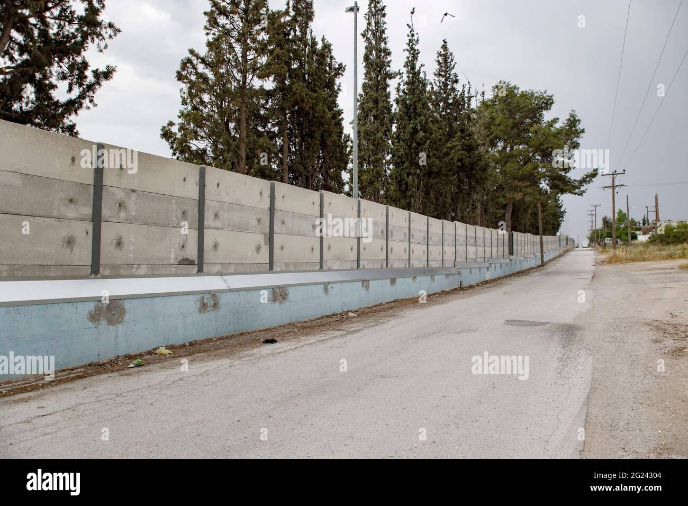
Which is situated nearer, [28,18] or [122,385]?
[122,385]

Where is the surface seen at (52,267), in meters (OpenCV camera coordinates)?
(-3.92, 0.19, 5.56)

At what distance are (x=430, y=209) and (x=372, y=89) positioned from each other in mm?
11371

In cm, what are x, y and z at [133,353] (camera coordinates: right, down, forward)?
(-312, 148, 611)

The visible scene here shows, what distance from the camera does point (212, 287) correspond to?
24.6 feet

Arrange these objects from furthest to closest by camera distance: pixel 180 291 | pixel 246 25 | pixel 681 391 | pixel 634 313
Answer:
pixel 246 25 → pixel 634 313 → pixel 180 291 → pixel 681 391

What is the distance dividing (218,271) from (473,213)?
42.7 m

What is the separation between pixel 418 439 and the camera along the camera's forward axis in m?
3.33

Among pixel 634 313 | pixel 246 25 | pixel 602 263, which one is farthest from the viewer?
pixel 602 263

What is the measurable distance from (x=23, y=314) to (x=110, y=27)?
71.8 feet

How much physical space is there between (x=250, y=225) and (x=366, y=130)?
25.7m

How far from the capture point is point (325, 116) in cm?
3038

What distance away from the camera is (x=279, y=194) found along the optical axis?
959 centimetres

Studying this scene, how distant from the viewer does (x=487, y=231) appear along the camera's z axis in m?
27.1

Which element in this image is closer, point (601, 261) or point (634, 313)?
point (634, 313)

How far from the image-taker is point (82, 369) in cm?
541

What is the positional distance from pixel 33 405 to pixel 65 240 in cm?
242

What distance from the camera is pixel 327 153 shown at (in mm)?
32781

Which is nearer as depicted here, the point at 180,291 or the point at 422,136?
the point at 180,291

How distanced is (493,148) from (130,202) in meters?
43.3

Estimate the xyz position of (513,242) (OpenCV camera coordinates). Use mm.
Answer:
(14802, -950, 36188)

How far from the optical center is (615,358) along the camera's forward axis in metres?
6.04

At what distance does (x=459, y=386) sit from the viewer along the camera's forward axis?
4.79m
